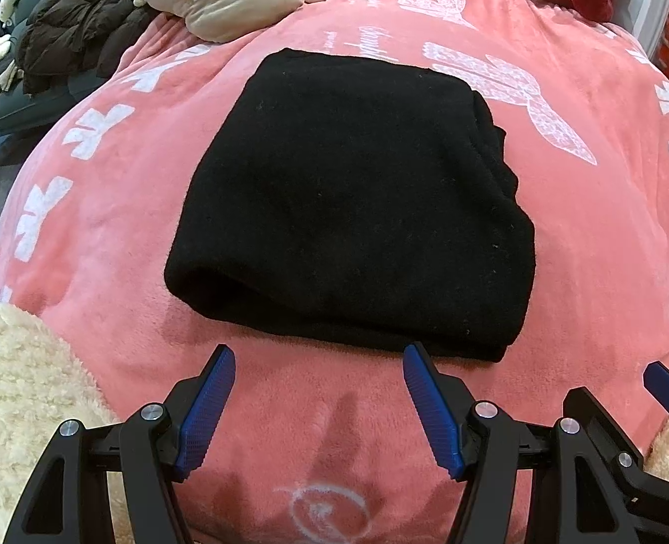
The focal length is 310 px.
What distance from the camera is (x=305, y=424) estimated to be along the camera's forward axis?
152mm

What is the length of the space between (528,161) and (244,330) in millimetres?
279

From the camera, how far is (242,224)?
0.135 m

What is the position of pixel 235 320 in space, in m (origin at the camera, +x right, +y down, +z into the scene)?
(-0.054, 0.026, 0.160)

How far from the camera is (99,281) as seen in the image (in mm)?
195

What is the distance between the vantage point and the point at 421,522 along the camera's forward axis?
12.6 cm

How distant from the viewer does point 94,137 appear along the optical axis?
0.291 m

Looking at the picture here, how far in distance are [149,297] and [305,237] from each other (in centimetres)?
12.3

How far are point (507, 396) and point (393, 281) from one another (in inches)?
4.12

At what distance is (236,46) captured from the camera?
426 millimetres

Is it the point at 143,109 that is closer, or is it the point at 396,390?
the point at 396,390

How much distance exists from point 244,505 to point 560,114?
544 mm

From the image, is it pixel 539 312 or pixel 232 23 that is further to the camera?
pixel 232 23

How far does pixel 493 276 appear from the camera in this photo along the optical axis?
0.143 metres

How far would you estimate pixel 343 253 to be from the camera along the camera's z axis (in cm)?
15.0

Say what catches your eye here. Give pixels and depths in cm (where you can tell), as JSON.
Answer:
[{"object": "black puffer jacket", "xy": [74, 30]}, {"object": "pink blanket", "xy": [119, 215], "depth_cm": 22.6}, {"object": "black garment", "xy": [354, 205], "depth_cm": 15.4}]

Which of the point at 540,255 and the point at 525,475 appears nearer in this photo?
the point at 525,475

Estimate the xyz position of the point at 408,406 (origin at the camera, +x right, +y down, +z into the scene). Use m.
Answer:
(0.041, 0.074, 0.156)
